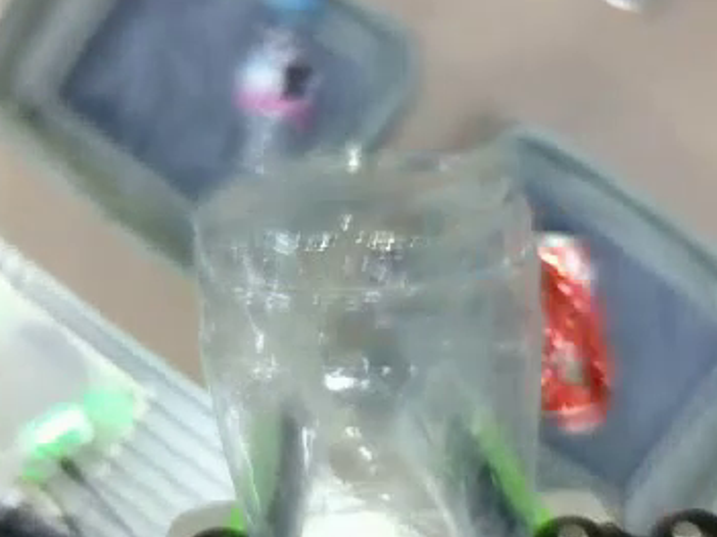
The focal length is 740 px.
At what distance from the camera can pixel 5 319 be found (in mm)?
739

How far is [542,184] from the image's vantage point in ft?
1.722

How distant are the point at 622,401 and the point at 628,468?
0.057 m

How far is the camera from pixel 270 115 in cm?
52.6

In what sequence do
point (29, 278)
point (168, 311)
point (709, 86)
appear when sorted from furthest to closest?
point (29, 278) → point (168, 311) → point (709, 86)

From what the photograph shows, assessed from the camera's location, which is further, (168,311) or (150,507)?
(150,507)

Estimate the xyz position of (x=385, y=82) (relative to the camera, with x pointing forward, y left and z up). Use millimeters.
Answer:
(534, -19, 136)

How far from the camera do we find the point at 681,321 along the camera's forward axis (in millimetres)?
533

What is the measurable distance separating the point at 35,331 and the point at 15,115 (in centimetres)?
27.8

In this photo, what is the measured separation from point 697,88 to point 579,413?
0.855ft

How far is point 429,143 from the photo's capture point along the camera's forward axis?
54.6cm

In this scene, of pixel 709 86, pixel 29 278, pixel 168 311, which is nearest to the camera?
pixel 709 86

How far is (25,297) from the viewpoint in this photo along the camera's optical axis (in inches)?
29.26

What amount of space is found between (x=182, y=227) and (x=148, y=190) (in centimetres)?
4.2

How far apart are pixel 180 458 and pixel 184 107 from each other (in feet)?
1.248

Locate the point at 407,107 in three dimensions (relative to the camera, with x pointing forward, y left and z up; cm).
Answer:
(54.6, -3.6, 12.0)

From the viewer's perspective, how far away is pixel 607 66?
525 millimetres

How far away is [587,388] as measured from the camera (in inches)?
19.93

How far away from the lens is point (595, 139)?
53.2cm

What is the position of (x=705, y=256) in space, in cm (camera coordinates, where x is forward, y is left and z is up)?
(47.3, -23.7, 0.8)

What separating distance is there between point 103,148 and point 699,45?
475 millimetres

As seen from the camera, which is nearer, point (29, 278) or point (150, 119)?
point (150, 119)

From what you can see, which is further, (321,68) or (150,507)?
(150,507)
